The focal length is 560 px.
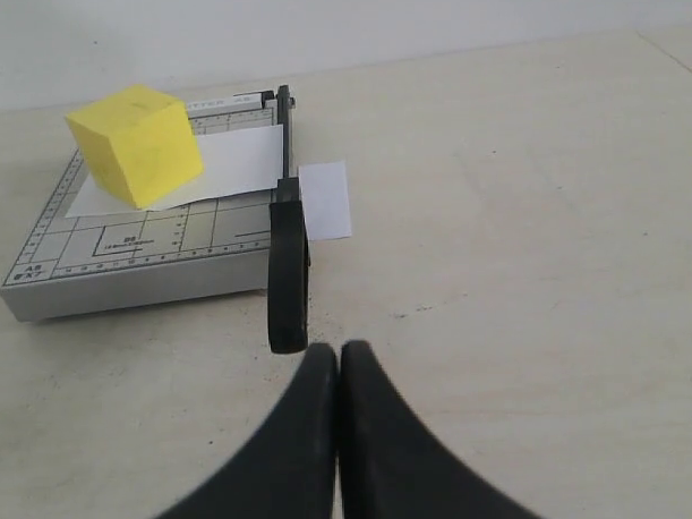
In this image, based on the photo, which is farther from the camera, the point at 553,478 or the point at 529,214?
the point at 529,214

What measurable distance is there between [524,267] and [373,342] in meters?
0.117

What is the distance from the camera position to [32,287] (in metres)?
0.357

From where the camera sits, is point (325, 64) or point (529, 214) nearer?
point (529, 214)

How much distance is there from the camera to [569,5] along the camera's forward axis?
0.635 m

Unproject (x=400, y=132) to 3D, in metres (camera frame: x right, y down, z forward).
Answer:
(0.052, -0.122, 0.531)

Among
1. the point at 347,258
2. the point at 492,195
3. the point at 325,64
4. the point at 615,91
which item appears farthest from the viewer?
the point at 325,64

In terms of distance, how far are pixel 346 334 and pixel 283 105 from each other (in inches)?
9.83

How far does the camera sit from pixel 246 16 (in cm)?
61.3

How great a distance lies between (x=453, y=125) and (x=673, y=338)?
283 millimetres

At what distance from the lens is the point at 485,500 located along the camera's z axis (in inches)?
2.59

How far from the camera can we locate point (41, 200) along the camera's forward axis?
504 millimetres

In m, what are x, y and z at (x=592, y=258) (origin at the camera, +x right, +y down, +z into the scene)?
(0.163, -0.001, 0.374)

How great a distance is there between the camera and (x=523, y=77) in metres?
0.593

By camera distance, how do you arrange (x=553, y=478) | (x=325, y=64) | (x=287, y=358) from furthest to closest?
(x=325, y=64), (x=287, y=358), (x=553, y=478)

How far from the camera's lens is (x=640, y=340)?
12.65 inches

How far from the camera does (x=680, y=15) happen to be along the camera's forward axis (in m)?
0.653

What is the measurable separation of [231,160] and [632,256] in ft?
0.980

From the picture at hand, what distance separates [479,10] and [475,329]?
1.456 ft

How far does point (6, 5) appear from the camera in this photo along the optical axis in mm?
584

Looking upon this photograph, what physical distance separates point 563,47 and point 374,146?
293mm

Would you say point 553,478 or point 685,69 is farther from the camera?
point 685,69

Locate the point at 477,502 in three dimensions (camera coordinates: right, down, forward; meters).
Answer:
(0.015, 0.027, 0.065)
